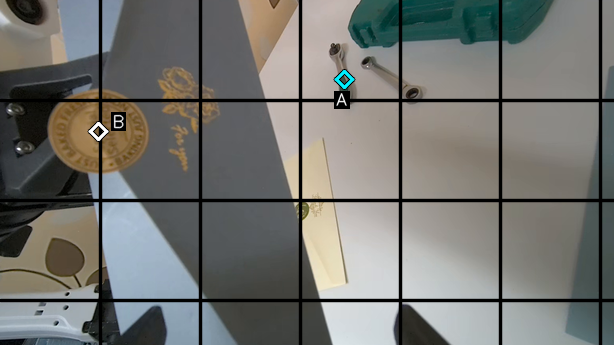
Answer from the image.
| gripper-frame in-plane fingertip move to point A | Right 11.1cm / up 1.6cm. |
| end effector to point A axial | 40.8cm. |
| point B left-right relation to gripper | Left. |
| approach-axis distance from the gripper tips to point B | 2.9cm. |
